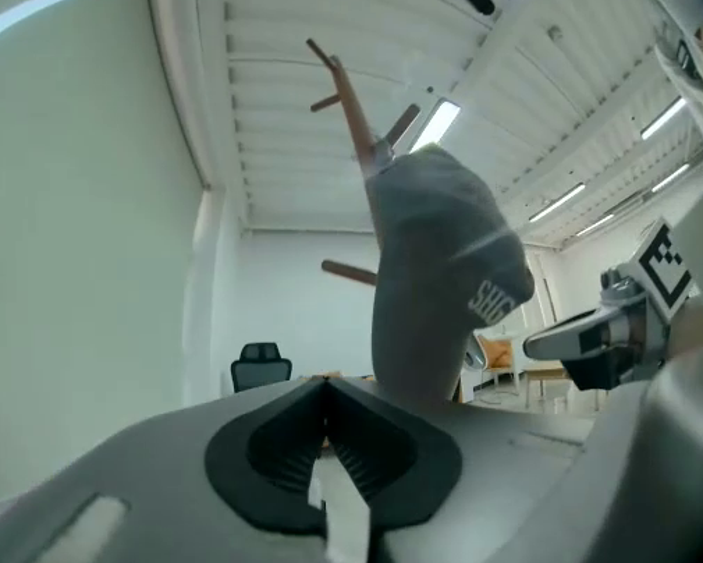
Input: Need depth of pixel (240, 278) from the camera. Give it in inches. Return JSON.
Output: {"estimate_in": 94.9}
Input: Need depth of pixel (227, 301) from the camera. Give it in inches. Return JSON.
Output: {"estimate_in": 71.4}
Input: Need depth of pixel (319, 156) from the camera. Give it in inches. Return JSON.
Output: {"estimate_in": 77.5}
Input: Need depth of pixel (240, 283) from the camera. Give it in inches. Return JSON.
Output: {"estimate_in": 94.0}
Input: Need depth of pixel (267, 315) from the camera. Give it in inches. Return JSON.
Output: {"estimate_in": 94.3}
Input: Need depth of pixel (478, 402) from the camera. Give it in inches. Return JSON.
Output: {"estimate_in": 98.8}
